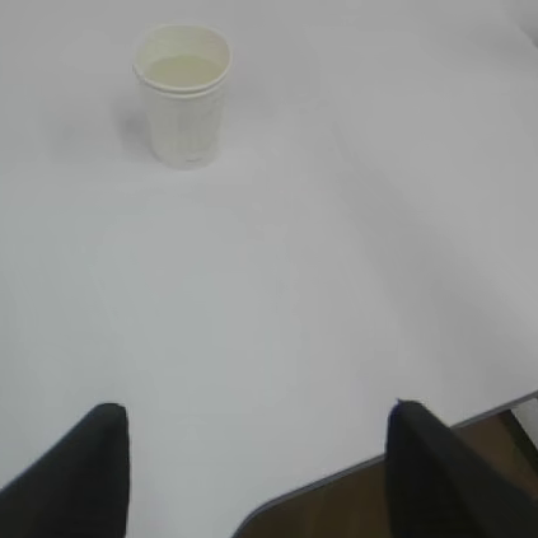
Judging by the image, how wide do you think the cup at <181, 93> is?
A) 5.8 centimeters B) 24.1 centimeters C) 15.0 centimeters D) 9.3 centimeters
A
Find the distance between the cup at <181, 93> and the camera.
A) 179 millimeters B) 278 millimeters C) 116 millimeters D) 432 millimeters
D
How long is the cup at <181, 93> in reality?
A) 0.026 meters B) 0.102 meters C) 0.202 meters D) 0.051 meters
B
